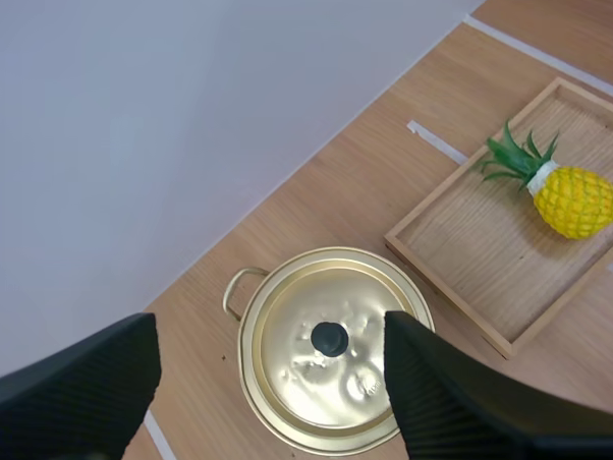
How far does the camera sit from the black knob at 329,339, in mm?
308 millimeters.
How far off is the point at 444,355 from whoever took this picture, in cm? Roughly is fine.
8 centimeters.
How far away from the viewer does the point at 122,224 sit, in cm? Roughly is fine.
37 centimeters.
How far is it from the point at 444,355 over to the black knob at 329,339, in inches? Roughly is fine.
9 inches.
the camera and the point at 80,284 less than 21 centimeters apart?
Nope.
